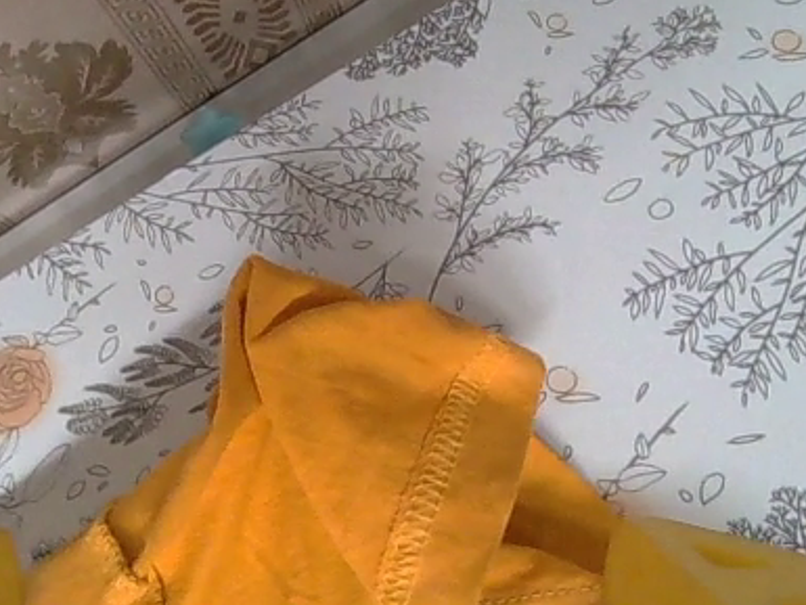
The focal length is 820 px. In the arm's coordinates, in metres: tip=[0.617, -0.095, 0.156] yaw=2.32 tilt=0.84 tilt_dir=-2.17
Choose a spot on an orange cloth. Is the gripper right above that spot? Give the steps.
Orange cloth: pixel (361, 570)
Where the gripper would land: (413, 565)
Offset right in the image ≈ -0.012 m
Offset up in the image ≈ -0.001 m
Image right, in the arm's axes = (cos(yaw), sin(yaw)) = (cos(2.32), sin(2.32)) = (-0.681, 0.732)
Image up, in the arm's axes = (-sin(yaw), cos(yaw)) = (-0.732, -0.681)
Move = offset right × image right + offset up × image up = -0.012 × (-0.681, 0.732) + (-0.001) × (-0.732, -0.681) = (0.009, -0.008) m
New position = tip + move = (0.617, -0.095) + (0.009, -0.008) = (0.626, -0.103) m
Distance to move = √(0.009² + (-0.008)²) = 0.012 m
Lined up (within 0.02 m)? 0.012 < 0.02, so yes
